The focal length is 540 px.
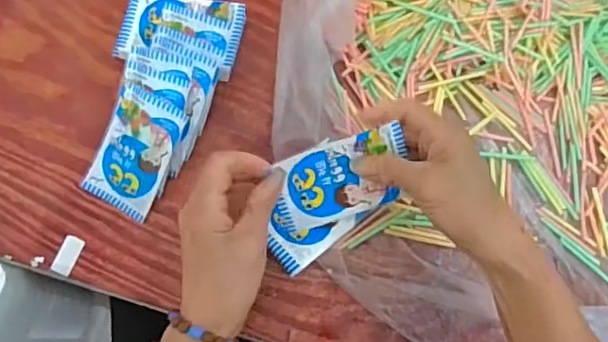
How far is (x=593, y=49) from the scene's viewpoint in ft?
1.685

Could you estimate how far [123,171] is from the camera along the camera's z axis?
0.469 meters

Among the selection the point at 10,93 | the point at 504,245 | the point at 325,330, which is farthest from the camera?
the point at 10,93

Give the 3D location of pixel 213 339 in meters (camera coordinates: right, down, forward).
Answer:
(-0.060, 0.111, 0.353)

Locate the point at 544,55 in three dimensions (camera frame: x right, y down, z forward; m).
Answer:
(0.227, -0.110, 0.510)

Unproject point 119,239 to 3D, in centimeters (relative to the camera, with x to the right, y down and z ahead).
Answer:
(-16.0, 6.0, 46.4)

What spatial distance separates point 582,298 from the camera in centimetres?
45.9

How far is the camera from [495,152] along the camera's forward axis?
494 millimetres

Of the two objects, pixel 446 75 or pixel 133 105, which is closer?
pixel 133 105

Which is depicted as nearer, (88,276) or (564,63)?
(88,276)

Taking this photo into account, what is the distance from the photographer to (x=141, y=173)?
466 mm

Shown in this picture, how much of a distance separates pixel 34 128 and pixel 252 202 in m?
0.248

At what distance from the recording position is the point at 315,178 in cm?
40.6

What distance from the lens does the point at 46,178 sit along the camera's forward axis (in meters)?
0.482

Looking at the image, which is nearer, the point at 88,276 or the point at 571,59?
the point at 88,276

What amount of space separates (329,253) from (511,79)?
237 millimetres

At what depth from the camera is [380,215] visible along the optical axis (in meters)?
0.469

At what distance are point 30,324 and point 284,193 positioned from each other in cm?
29.1

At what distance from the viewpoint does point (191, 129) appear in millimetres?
478

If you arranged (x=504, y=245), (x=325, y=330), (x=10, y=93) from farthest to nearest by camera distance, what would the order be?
1. (x=10, y=93)
2. (x=325, y=330)
3. (x=504, y=245)

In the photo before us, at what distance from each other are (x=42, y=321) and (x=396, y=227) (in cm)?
35.6

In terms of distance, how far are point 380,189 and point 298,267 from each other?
0.338ft
